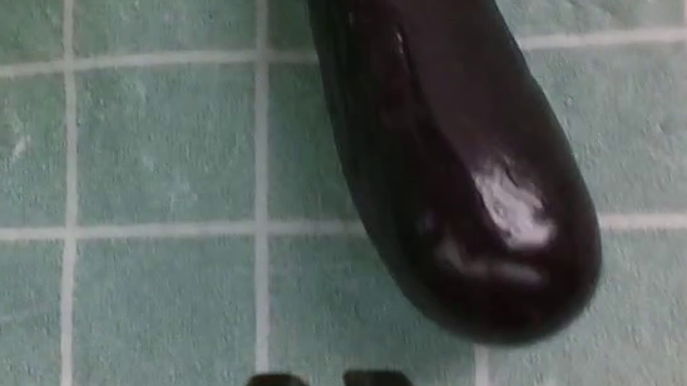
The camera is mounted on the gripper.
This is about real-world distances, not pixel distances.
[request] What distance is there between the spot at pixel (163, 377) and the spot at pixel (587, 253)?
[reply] Close to 4.0 in.
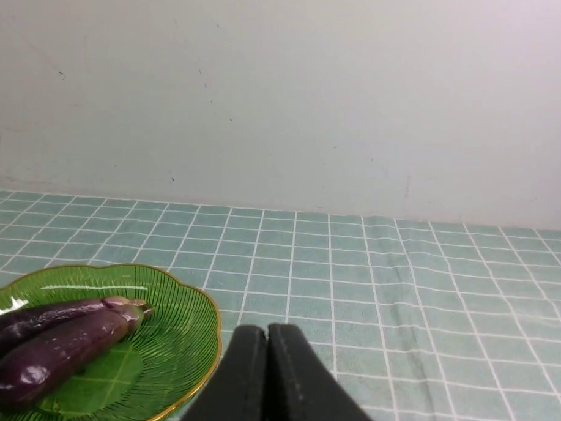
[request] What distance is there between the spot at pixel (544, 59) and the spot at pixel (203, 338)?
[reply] Close to 21.4 in.
